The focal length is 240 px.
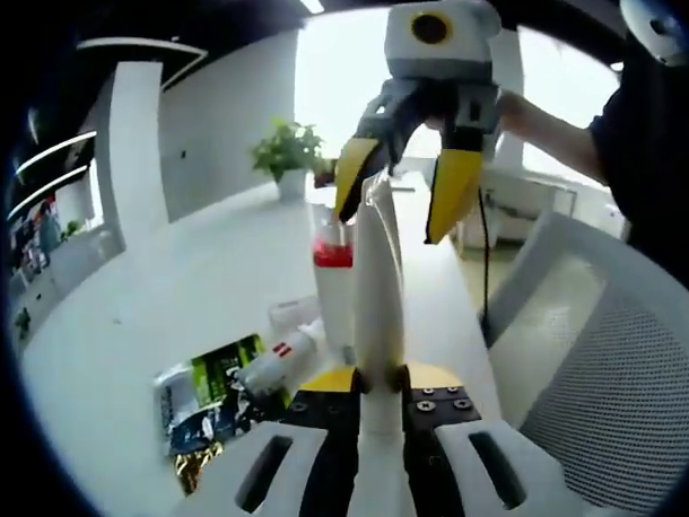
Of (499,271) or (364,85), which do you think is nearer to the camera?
(499,271)

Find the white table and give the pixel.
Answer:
(156, 314)

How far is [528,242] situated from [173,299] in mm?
550

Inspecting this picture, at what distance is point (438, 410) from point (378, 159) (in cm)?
12.0

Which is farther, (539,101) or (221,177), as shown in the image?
(221,177)

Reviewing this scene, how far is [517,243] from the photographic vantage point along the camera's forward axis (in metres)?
1.985

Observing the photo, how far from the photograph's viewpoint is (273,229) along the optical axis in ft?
2.060

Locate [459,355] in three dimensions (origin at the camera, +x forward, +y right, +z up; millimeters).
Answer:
(215, 118, -101)

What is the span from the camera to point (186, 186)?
95.22 inches

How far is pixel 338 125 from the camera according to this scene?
207.2 centimetres

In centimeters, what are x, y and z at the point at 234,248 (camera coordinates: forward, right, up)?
(53.1, -26.4, 2.4)

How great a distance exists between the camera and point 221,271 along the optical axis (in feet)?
1.416

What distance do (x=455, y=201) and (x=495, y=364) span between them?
0.688ft

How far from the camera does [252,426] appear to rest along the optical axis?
0.524 feet

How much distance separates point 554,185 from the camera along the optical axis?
1609mm

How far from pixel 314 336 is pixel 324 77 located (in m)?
2.492

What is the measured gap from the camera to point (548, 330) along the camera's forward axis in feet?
0.533

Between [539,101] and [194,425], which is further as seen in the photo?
[539,101]
